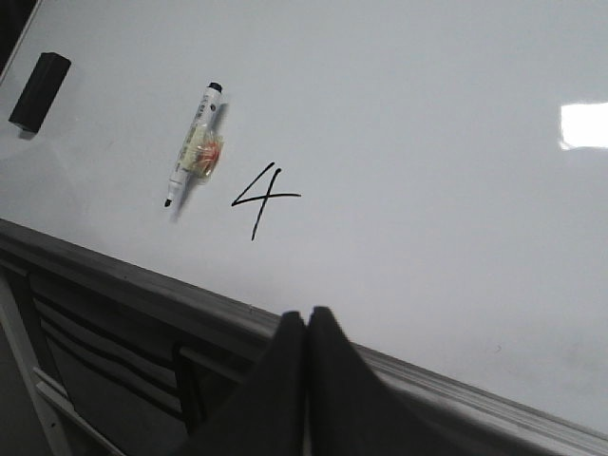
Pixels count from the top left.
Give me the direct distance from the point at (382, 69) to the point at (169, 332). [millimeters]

My estimate is 377 millimeters.

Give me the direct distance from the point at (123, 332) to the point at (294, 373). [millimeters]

My estimate is 596 millimeters.

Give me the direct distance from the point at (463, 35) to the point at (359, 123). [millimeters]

My estimate is 98 millimeters.

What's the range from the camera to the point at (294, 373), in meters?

It's roughly 0.084 meters from the lens.

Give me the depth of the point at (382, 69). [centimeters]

Maybe 37.9 centimeters.

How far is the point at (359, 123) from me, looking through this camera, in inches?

It's about 14.8 inches away.

